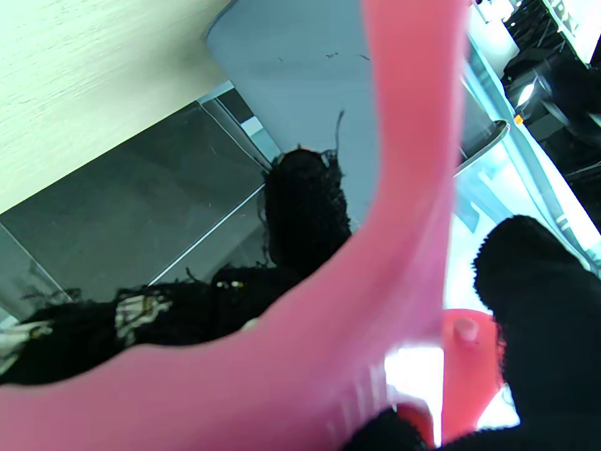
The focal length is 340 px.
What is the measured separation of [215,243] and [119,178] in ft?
0.51

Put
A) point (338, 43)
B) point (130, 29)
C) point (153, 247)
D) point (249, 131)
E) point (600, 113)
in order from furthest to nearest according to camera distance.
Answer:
1. point (249, 131)
2. point (153, 247)
3. point (338, 43)
4. point (130, 29)
5. point (600, 113)

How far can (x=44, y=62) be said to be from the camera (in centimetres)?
19.7

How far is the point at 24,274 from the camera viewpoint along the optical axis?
1.218ft

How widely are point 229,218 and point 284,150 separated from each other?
7.85 inches

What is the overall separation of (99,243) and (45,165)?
0.14 metres

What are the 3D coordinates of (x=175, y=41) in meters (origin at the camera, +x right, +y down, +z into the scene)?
(-0.108, -0.160, 0.291)

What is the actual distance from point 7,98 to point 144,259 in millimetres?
265

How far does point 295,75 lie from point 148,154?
27.1 centimetres

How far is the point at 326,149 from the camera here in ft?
1.08

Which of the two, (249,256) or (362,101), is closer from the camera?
(362,101)

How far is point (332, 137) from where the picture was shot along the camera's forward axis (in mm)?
327

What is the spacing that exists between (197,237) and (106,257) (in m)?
0.12

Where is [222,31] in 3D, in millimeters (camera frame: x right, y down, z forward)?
(-72, -179, 312)

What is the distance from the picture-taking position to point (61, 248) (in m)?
0.40

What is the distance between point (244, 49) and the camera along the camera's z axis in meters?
0.31

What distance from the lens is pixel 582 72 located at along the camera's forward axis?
0.711 ft

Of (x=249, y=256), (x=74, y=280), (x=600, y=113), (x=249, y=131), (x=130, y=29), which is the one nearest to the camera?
(x=600, y=113)

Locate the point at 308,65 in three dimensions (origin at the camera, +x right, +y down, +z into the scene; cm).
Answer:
(0.7, -14.5, 31.2)

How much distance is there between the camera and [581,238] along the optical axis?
1.00 m

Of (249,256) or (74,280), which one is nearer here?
(74,280)

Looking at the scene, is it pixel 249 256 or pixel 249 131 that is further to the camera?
pixel 249 131

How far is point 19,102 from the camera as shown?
208 mm
